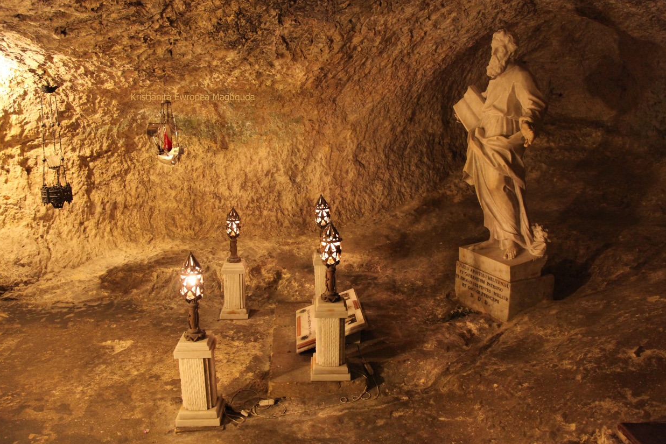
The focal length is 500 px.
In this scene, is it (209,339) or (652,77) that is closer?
(209,339)

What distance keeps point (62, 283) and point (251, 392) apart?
13.0 feet

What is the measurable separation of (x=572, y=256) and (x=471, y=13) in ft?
10.8

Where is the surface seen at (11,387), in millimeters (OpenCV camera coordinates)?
(-3045, 1571, 4740)

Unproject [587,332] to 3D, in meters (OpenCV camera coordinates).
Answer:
(2.22, 0.97, 4.40)

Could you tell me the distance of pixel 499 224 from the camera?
214 inches

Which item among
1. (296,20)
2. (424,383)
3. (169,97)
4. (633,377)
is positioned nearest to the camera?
(633,377)

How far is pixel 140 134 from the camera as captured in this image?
737 cm

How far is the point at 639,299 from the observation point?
467cm

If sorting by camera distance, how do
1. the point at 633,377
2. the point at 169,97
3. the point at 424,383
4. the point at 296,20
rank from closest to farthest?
the point at 633,377
the point at 424,383
the point at 296,20
the point at 169,97

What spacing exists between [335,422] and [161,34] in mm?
4558

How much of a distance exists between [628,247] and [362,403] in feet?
12.6

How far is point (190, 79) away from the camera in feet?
22.4

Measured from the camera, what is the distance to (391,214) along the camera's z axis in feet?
27.0

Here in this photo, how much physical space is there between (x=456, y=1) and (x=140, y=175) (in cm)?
502

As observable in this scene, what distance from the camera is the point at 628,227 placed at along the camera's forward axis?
6.55 m

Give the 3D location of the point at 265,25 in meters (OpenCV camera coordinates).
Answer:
(-0.79, -2.30, 5.87)

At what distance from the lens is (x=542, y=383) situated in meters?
3.97

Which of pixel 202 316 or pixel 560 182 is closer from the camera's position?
pixel 202 316

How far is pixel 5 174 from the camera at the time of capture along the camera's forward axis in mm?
6835

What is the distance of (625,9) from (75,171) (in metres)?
7.55

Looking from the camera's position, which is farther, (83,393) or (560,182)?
(560,182)

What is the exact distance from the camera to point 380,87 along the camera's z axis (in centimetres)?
753
